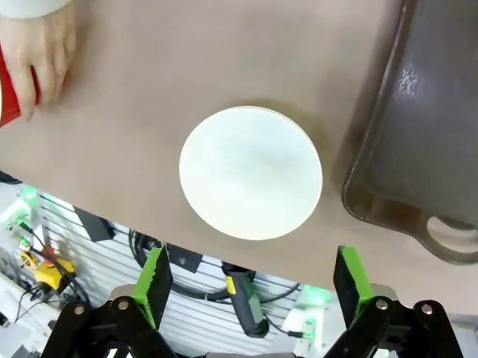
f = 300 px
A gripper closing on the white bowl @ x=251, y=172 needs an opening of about 112 millimetres.
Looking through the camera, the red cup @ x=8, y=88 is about 195 millimetres away.
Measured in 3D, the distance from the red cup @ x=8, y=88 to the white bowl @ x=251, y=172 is 224 millimetres.
